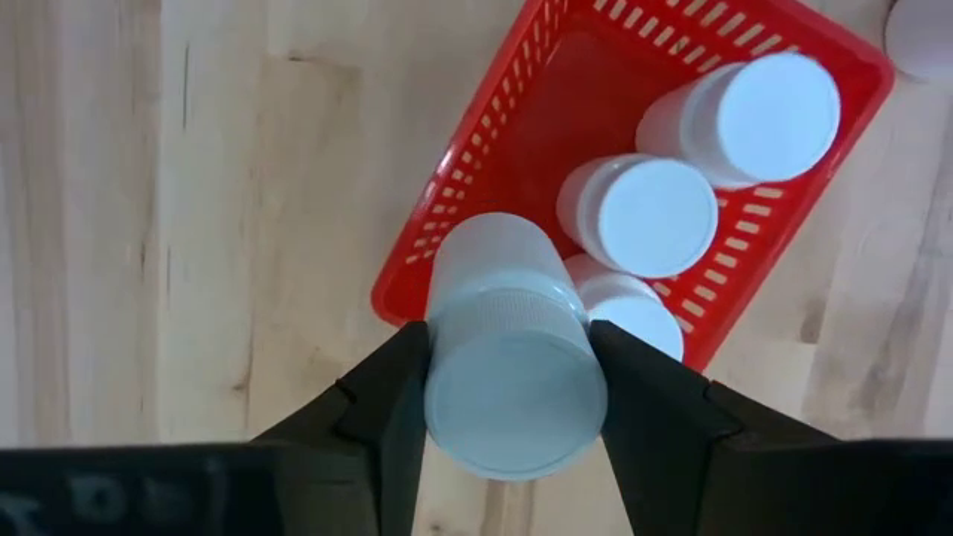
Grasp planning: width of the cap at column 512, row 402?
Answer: 3.3 cm
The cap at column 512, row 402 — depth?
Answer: 9.0 cm
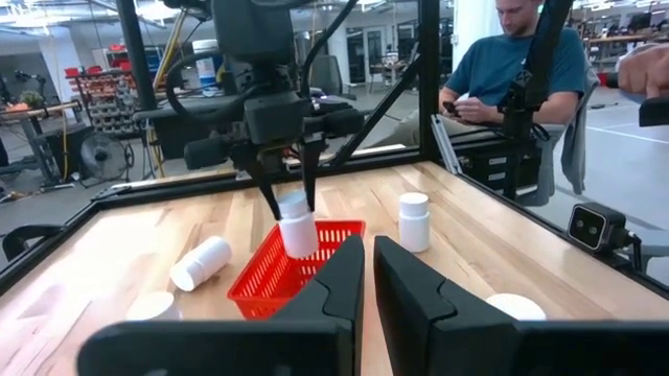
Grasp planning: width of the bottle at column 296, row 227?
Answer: 3.7 cm
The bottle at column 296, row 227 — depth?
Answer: 36.1 cm
